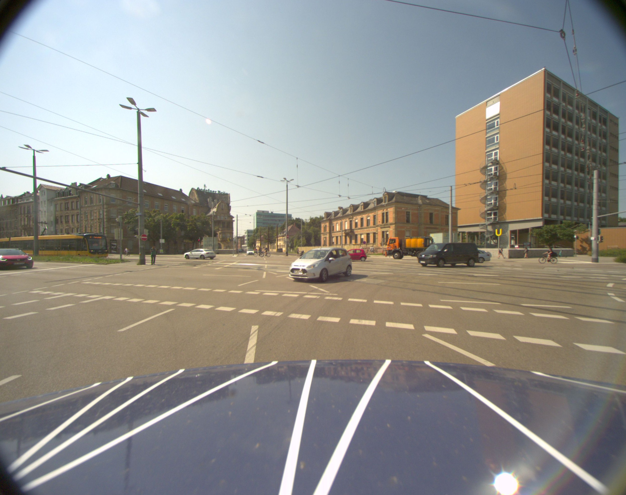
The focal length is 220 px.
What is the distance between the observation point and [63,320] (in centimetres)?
539

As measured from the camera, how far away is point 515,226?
49.9 meters

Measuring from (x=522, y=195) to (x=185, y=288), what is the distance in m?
65.9

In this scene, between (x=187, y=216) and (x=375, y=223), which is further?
(x=187, y=216)

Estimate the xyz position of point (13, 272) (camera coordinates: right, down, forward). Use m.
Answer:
(-21.02, 1.57, 15.36)

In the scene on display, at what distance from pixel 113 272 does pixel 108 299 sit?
960 cm

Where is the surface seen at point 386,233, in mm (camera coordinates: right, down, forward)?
(15756, -3499, 48121)

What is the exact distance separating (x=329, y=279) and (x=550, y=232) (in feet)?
186

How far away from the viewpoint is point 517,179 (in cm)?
4906

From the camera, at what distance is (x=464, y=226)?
60.2m

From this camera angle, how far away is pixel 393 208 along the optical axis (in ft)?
150

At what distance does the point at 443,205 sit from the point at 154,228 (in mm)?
66992

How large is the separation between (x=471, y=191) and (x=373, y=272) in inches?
2360

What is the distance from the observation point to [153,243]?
58986 mm

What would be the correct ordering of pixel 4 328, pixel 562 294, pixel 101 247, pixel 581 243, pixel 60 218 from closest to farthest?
pixel 4 328
pixel 562 294
pixel 101 247
pixel 581 243
pixel 60 218

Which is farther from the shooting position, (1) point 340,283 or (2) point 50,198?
(2) point 50,198

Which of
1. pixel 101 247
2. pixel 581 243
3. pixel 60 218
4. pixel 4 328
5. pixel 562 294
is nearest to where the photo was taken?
pixel 4 328

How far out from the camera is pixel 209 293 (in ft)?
27.0

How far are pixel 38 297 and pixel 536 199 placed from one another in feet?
228

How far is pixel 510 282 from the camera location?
34.4 feet

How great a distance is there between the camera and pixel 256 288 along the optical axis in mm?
8974

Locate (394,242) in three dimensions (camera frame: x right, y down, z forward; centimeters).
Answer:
(1117, -106, 3051)

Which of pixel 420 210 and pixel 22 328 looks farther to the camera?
pixel 420 210
